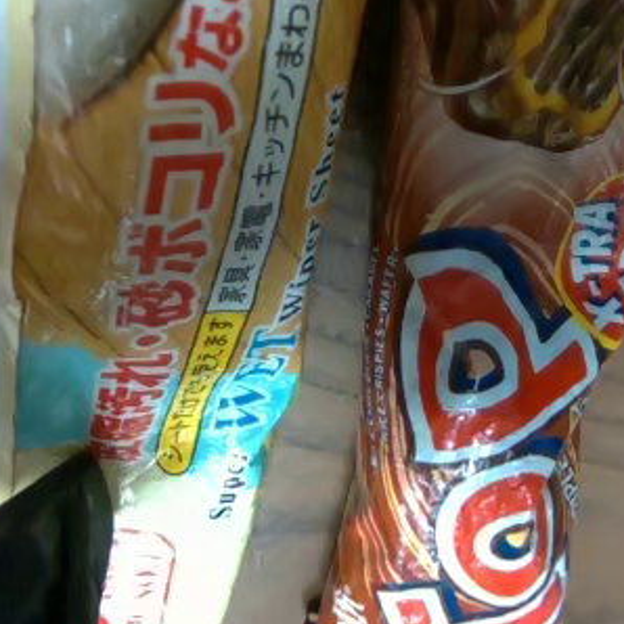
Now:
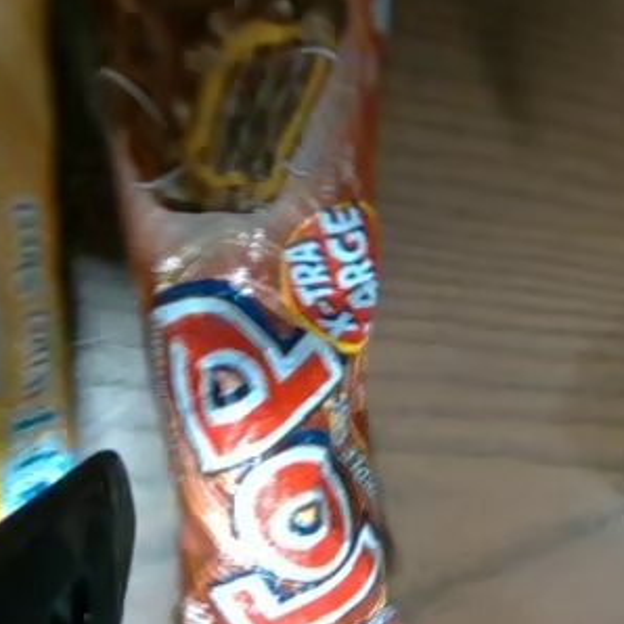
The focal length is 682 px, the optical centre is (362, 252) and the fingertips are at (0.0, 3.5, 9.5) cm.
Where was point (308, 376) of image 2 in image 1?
[562, 372]
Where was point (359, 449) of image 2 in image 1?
[570, 459]
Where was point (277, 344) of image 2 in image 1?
[537, 325]
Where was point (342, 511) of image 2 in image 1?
[547, 536]
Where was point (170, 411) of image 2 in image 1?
[389, 380]
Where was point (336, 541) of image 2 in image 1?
[535, 571]
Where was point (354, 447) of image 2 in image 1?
[568, 456]
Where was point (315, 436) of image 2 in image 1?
[551, 445]
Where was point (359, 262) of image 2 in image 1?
out of view
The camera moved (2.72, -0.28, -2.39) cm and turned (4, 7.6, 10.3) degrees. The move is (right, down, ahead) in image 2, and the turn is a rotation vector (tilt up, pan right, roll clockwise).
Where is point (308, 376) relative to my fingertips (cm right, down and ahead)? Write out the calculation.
In image 1: (562, 372)
Lens distortion: small
Corrected for the turn = (562, 372) rotated by (-4, -7.6, -10.3) degrees = (491, 388)
Parallax in x = 491 - 308 = 183 px
Pixels from centre = 491 - 362 = 129 px
Depth = (focal length · move right - pixels from centre · move ahead) / parallax = (682 · 2.72 - 129 · (-2.39)) / 183 = (1855.04 - (-308.31)) / 183 = 2163.35 / 183 = 11.8 cm
Right of the camera = (x - centre x) · depth / focal length = (308 - 362) · 11.8 / 682 = -0.9 cm
Down from the camera = (y - centre y) · depth / focal length = (376 - 252) · 11.8 / 682 = 2.1 cm
Offset = (right, down, depth) - fingertips = (-0.9, 2.1, 11.8) - (0.0, 3.5, 9.5) = (-0.9, -1.4, 2.3) cm
Is that point where the fingertips would close? no
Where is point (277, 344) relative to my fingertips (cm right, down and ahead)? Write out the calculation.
In image 1: (537, 325)
Lens distortion: small
Corrected for the turn = (537, 325) rotated by (-4, -7.6, -10.3) degrees = (459, 347)
Parallax in x = 459 - 277 = 182 px
Pixels from centre = 459 - 362 = 97 px
Depth = (focal length · move right - pixels from centre · move ahead) / parallax = (682 · 2.72 - 97 · (-2.39)) / 182 = (1855.04 - (-231.83)) / 182 = 2086.87 / 182 = 11.5 cm
Right of the camera = (x - centre x) · depth / focal length = (277 - 362) · 11.5 / 682 = -1.4 cm
Down from the camera = (y - centre y) · depth / focal length = (344 - 252) · 11.5 / 682 = 1.6 cm
Offset = (right, down, depth) - fingertips = (-1.4, 1.6, 11.5) - (0.0, 3.5, 9.5) = (-1.4, -1.9, 2.0) cm
Is that point where the fingertips would close? no
